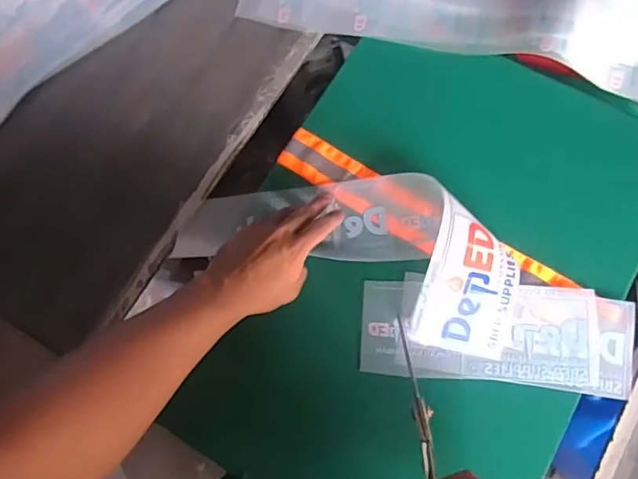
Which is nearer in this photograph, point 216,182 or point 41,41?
point 216,182

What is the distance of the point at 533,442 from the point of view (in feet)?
1.625

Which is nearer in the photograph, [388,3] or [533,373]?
[533,373]

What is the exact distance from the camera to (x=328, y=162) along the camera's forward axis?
58.9 cm

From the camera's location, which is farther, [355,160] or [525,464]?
[355,160]

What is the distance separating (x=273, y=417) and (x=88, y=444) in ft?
0.725

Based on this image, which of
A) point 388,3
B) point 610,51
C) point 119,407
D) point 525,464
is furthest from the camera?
point 388,3

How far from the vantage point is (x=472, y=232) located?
0.498m

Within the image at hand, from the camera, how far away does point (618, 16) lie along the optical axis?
0.578 meters

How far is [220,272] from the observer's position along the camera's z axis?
18.76 inches

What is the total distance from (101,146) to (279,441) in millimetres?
405

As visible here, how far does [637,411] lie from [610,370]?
0.046 metres

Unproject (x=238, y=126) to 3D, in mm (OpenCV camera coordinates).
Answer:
(-96, -137, 620)

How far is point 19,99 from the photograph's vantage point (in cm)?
65.3

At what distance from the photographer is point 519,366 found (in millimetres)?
508

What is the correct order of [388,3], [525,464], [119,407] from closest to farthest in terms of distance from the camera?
1. [119,407]
2. [525,464]
3. [388,3]

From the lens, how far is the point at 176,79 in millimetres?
636

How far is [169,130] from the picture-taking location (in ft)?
2.023

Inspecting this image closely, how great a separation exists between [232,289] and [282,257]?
2.23 inches

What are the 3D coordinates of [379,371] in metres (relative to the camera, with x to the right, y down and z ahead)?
(0.064, 0.137, 0.525)

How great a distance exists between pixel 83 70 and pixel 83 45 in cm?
3.7

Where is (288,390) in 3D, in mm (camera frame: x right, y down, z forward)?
(-31, 158, 533)

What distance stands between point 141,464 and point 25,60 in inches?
40.21
